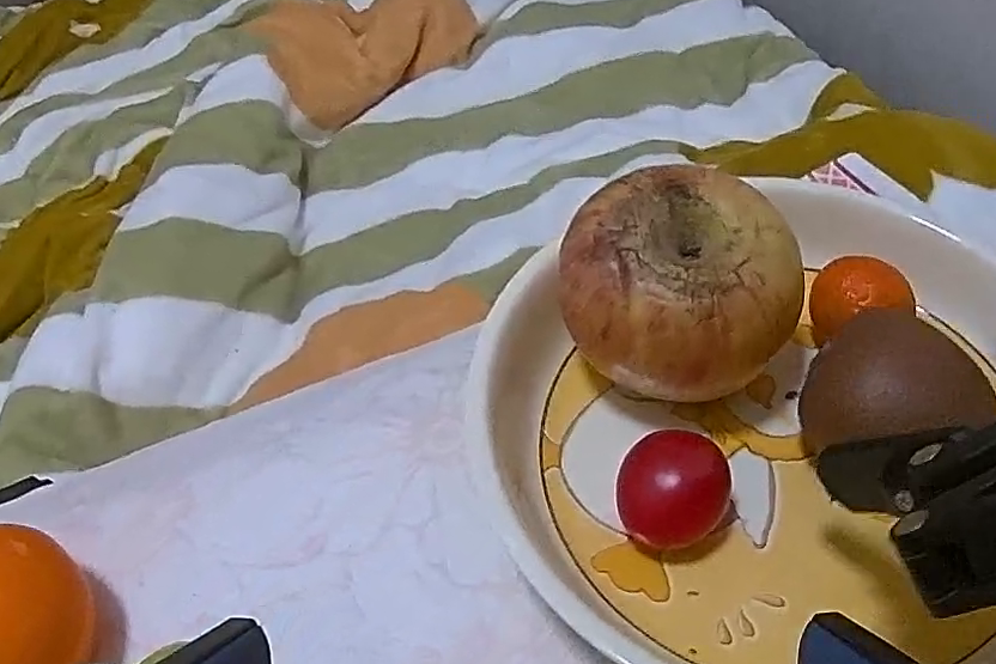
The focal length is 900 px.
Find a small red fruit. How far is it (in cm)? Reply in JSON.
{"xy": [672, 480], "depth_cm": 23.3}
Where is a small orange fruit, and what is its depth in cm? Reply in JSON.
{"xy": [7, 609], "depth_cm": 20.4}
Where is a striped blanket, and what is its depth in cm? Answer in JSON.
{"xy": [67, 231], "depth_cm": 60.5}
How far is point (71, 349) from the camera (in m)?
0.51
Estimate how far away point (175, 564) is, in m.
0.26
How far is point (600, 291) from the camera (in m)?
0.24
